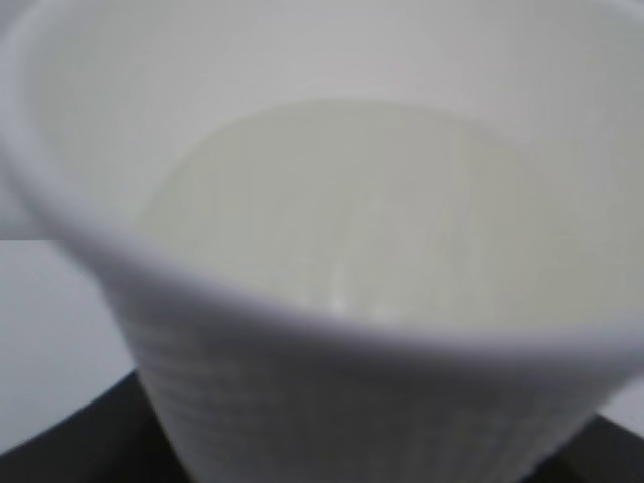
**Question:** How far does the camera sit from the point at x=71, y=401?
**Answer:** Somewhere near 25.4 centimeters.

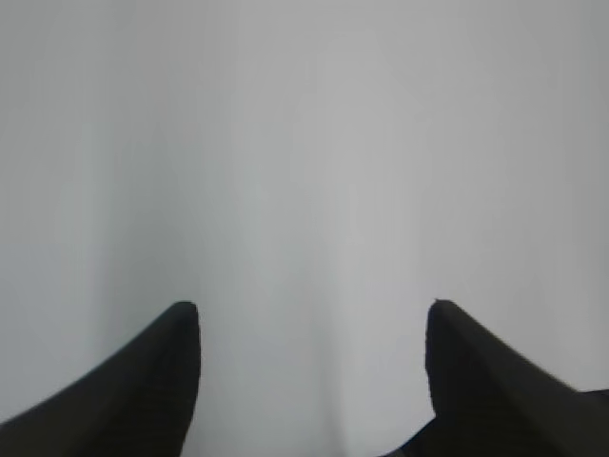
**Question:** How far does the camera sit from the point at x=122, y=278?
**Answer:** Somewhere near 31.0 centimeters.

